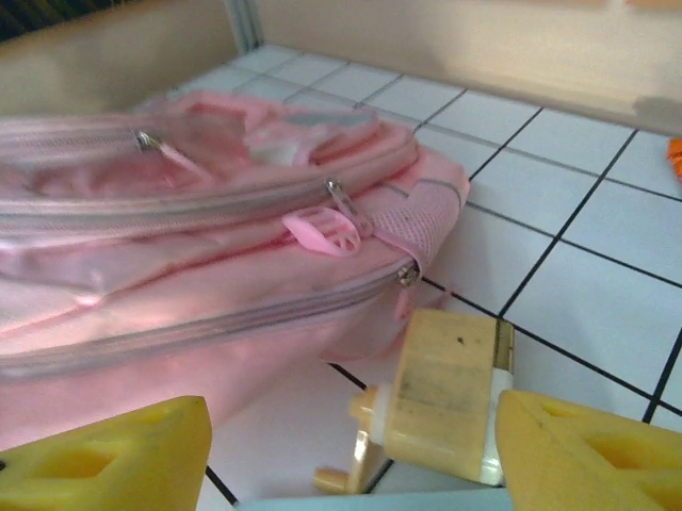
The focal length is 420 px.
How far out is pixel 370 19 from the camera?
0.619 m

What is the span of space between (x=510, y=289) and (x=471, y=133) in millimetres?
225

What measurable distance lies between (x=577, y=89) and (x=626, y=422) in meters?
0.522

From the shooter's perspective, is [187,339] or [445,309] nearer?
[187,339]

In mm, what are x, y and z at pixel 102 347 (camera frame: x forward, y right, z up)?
(163, -93, -34)

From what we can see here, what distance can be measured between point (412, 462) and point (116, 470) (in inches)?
7.27

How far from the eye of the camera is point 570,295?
304 mm

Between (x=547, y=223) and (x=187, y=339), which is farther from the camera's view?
(x=547, y=223)

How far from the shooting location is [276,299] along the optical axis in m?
0.191

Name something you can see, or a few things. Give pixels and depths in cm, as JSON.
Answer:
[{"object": "tan block", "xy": [442, 409], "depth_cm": 21.4}]

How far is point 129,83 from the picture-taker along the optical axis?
0.684 m

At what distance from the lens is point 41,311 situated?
0.506ft

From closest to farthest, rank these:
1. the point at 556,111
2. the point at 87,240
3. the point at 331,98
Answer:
the point at 87,240 < the point at 556,111 < the point at 331,98

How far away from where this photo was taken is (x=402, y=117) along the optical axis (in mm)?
513

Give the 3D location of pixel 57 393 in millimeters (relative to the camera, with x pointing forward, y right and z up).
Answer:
(162, -110, -52)

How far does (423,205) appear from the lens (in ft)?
0.919

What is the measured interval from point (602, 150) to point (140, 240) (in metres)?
0.435

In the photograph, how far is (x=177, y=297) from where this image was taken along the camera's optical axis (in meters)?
0.172
